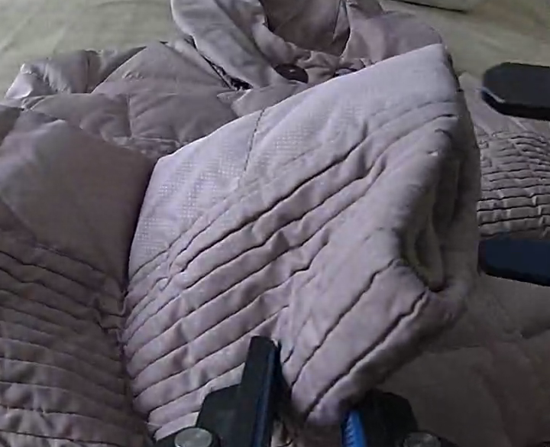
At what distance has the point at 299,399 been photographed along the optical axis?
0.316 feet

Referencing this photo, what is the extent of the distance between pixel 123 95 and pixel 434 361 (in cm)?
23.5

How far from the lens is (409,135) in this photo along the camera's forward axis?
3.87 inches

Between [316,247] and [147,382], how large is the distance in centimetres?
7.2

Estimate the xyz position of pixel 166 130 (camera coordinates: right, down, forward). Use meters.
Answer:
(-0.061, -0.053, 0.257)

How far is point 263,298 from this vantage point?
115 mm

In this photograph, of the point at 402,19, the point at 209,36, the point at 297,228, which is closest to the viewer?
the point at 297,228

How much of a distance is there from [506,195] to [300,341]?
19.9cm

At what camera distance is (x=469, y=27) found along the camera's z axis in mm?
729

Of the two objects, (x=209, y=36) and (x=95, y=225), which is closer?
(x=95, y=225)

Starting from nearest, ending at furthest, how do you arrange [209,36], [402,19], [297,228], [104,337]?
[297,228] → [104,337] → [209,36] → [402,19]

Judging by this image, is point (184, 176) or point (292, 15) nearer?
point (184, 176)

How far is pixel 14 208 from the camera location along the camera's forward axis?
136 millimetres

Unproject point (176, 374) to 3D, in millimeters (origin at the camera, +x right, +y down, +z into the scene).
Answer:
(-29, 44, 129)

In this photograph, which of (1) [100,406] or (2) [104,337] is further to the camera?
(2) [104,337]

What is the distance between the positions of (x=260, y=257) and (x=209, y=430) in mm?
49

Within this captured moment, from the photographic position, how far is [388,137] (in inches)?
4.00

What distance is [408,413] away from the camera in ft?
0.289

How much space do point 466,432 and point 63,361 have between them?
0.478 feet

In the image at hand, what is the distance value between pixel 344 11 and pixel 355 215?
402 mm

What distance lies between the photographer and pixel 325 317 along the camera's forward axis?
95mm

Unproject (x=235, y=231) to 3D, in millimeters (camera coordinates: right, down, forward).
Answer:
(-10, 2, 123)

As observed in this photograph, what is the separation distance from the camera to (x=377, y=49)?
1.236ft
